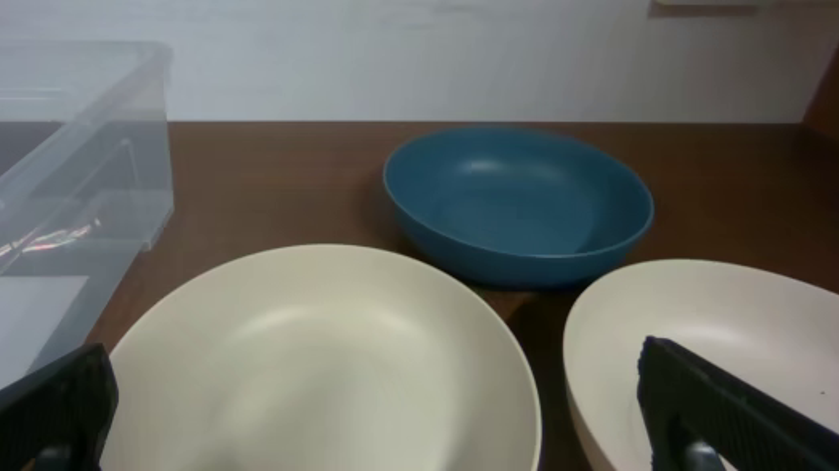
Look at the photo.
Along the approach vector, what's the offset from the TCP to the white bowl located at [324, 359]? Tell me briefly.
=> Approximately 16.7 centimetres.
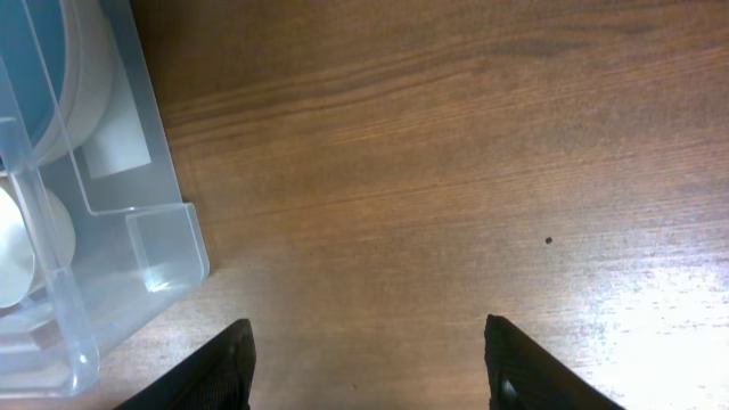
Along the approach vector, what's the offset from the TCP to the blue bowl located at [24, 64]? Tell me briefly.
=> Approximately 19.0 centimetres.
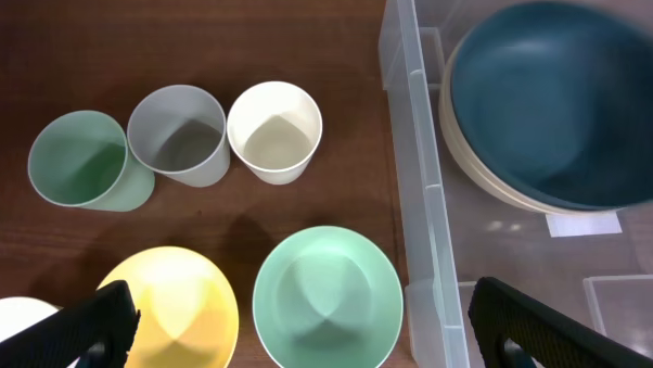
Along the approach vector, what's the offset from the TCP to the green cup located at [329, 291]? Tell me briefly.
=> Approximately 17.4 centimetres.
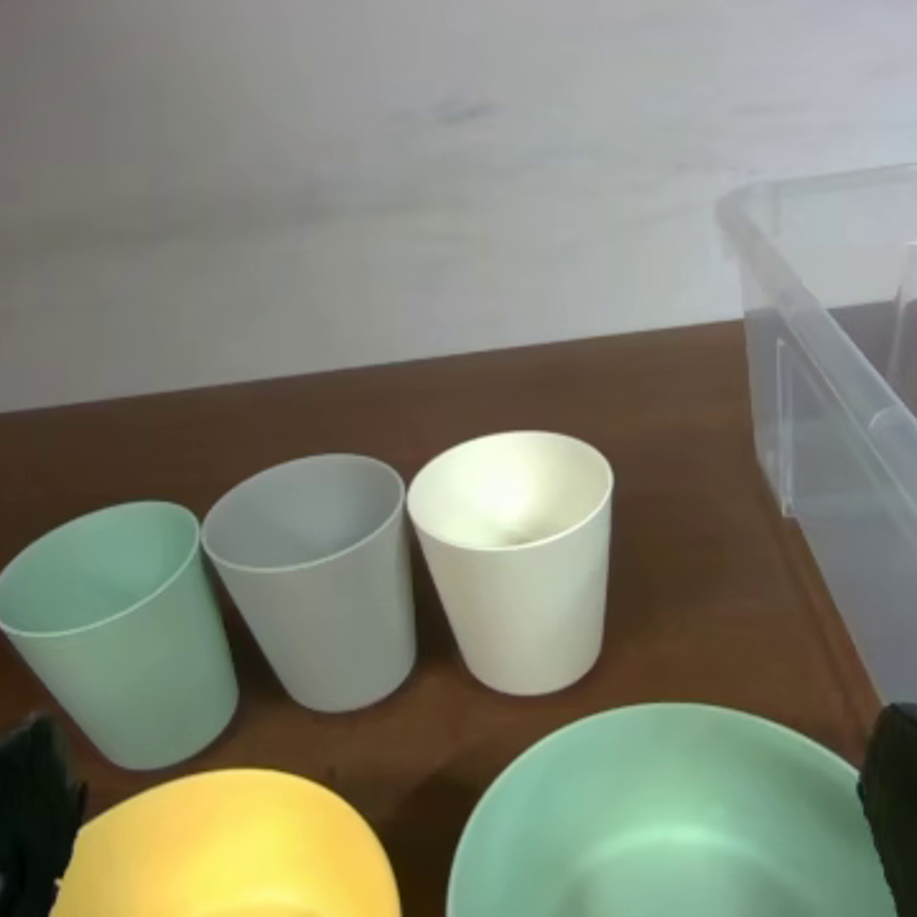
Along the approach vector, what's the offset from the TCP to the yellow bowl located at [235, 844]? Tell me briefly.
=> Approximately 10.7 centimetres.
